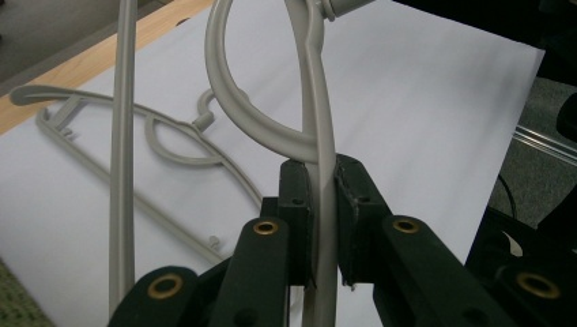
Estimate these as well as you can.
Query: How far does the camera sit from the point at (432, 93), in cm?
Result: about 39.5 cm
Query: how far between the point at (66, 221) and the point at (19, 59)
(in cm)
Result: about 152.0 cm
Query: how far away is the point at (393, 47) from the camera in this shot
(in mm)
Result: about 447 mm
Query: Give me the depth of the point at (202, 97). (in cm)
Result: about 37.7 cm
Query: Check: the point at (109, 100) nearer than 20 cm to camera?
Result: no
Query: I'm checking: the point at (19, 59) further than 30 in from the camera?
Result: yes
